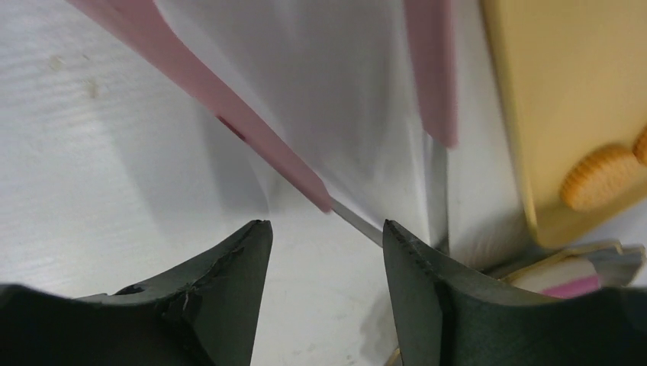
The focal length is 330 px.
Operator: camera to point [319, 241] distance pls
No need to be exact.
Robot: 18 centimeters
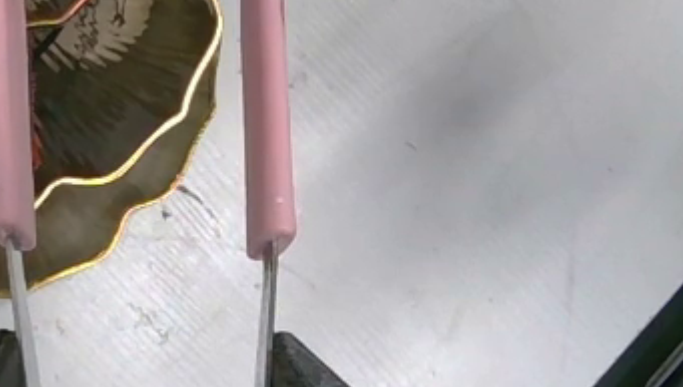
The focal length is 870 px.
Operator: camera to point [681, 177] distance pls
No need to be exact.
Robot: 56 centimeters
